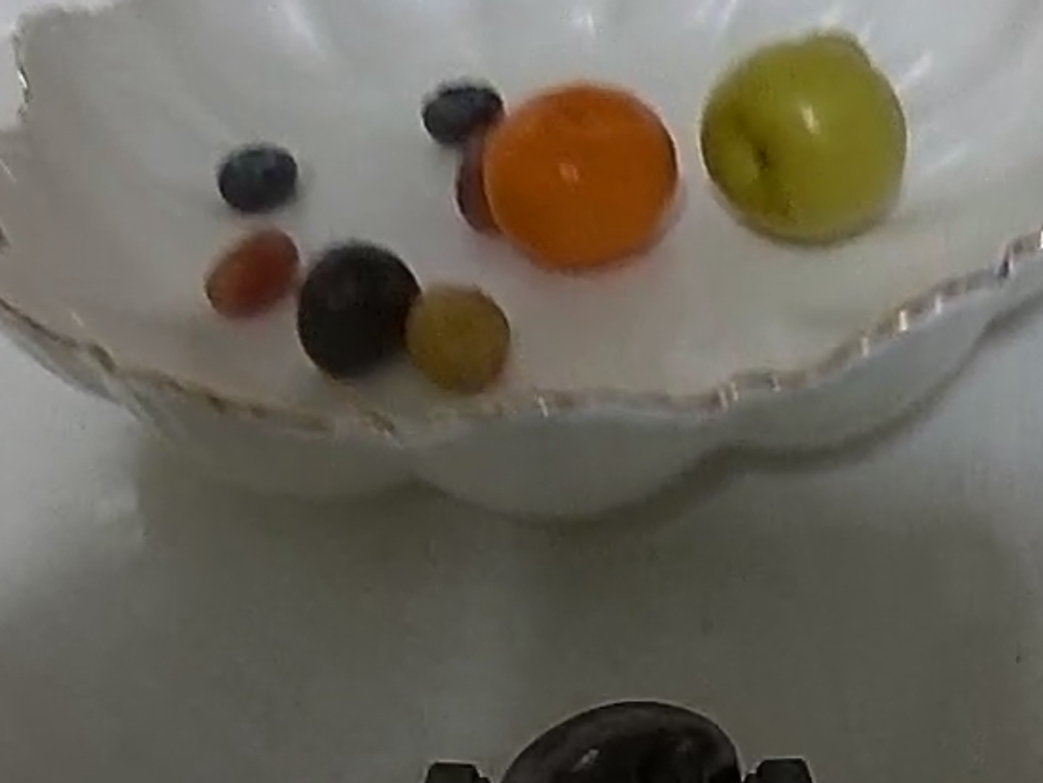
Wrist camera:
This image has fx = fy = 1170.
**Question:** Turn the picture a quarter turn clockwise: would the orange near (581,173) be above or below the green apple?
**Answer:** above

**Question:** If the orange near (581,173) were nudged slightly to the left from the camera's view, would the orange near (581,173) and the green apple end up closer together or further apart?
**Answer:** further apart

